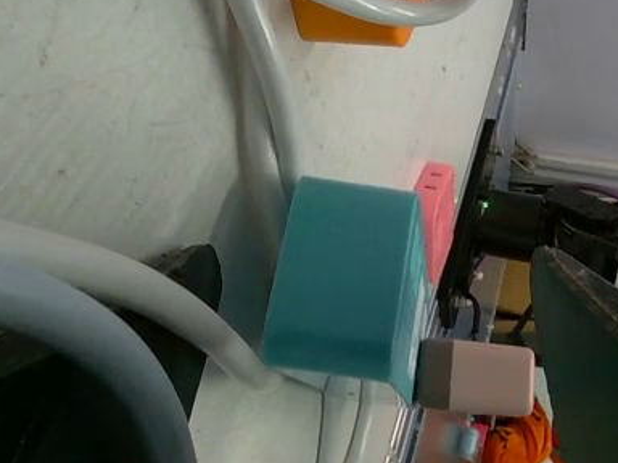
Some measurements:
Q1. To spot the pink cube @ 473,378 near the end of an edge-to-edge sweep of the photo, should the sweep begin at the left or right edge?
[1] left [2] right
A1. [1]

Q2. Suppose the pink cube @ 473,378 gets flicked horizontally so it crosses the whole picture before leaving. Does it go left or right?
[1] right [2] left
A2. [2]

